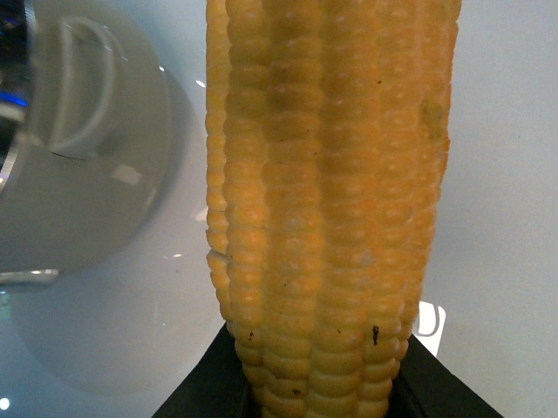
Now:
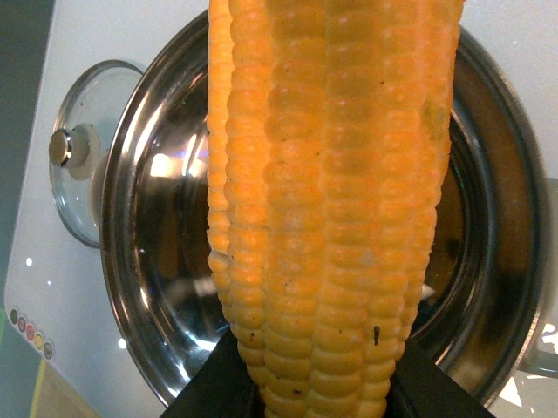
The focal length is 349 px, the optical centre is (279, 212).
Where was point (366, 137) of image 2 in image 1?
moved
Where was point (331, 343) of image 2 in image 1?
moved
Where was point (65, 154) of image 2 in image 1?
out of view
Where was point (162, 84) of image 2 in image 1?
out of view
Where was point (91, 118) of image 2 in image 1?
out of view
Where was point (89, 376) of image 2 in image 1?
out of view
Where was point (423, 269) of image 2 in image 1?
on the gripper
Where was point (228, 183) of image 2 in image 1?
moved
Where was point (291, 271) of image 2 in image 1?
moved
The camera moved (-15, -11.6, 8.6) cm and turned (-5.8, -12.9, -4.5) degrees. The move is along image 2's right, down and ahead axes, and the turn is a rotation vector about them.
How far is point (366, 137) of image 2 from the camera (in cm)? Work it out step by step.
Same point in image 1: it moved, so can't triangulate
Depth by eye ≈ 5.8 cm
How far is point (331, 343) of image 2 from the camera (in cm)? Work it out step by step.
Same point in image 1: it moved, so can't triangulate
Depth by eye ≈ 6.0 cm
